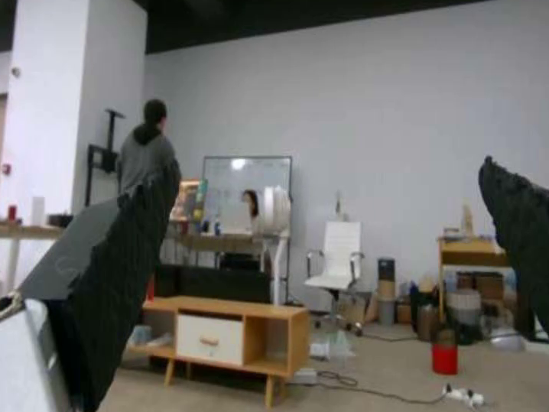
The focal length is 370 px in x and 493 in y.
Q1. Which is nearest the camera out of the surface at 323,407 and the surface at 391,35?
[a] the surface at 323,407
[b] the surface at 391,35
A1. [a]

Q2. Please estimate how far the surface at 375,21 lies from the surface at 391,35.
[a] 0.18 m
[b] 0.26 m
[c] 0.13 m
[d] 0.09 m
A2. [b]

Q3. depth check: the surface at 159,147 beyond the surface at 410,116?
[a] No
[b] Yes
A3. [a]

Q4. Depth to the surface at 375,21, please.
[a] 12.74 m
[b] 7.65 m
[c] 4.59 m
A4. [c]

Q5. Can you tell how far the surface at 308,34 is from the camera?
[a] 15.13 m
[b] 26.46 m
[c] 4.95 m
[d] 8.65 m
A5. [c]

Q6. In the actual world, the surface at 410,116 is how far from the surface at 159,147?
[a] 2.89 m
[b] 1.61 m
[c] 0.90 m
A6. [a]

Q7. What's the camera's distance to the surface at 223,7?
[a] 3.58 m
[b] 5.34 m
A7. [b]

